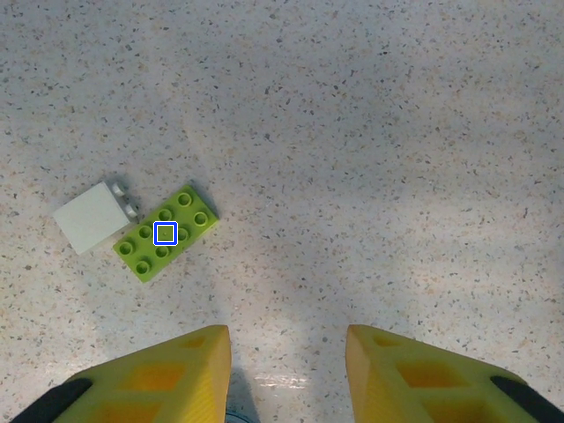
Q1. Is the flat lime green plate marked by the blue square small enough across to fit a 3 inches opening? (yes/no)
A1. Yes

